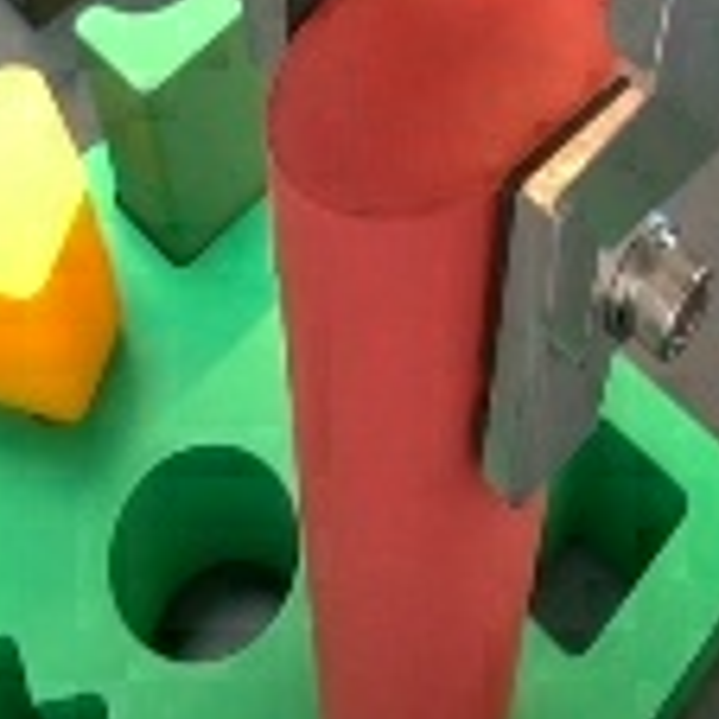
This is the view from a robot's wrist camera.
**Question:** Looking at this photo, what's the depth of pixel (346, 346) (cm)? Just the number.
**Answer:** 12.9

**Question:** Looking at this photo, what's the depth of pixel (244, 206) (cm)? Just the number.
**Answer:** 33.1

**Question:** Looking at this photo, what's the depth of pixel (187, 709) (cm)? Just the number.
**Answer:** 25.0

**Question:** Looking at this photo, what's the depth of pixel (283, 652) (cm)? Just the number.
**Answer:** 25.6

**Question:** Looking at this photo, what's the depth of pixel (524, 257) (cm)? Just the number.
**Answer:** 11.5

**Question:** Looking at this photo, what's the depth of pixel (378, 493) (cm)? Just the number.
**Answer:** 14.4

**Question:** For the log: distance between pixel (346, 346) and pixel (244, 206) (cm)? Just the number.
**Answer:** 20.8

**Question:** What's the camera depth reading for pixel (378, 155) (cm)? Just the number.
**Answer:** 11.7

